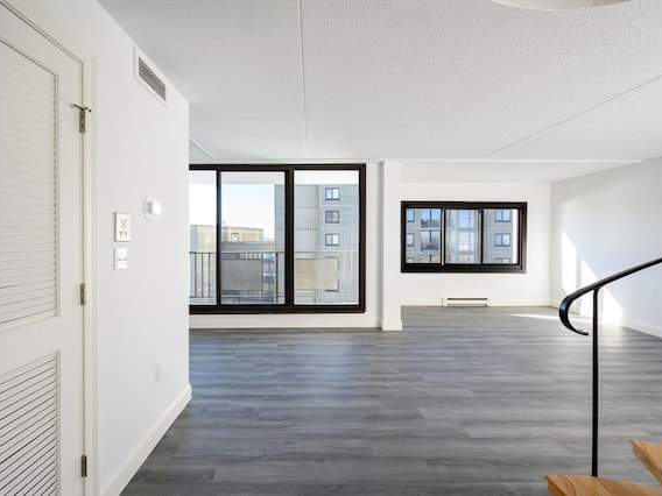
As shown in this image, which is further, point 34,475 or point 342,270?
point 342,270

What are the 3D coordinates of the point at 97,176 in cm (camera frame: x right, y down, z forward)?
(-107, -33, 156)

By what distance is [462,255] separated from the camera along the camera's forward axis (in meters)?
7.27

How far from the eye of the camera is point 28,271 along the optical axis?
4.02 feet

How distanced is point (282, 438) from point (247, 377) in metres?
1.09

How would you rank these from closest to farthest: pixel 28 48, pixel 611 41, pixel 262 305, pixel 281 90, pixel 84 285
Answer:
pixel 28 48
pixel 84 285
pixel 611 41
pixel 281 90
pixel 262 305

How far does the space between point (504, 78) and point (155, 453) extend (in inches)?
131

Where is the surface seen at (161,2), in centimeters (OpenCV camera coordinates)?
(-81, -117, 163)

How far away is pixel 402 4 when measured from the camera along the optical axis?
1.67 meters

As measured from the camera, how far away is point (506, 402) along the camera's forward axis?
9.18 feet

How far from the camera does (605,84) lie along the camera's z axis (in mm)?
2494

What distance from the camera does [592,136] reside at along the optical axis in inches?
150

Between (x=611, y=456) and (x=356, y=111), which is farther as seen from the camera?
(x=356, y=111)

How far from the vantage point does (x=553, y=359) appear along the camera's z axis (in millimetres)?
3856

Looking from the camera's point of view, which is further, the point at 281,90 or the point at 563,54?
the point at 281,90

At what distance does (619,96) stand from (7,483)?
4.14 m

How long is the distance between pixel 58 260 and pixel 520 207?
7671 mm

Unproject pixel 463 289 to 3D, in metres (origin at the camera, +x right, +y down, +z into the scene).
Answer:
(2.70, 0.85, 7.14)

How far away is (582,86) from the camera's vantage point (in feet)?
8.30

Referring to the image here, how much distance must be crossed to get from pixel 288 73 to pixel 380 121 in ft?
4.03

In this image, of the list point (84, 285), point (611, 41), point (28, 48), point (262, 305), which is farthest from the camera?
point (262, 305)

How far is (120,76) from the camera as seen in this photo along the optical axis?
179 cm

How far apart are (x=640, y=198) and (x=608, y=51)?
4.20m
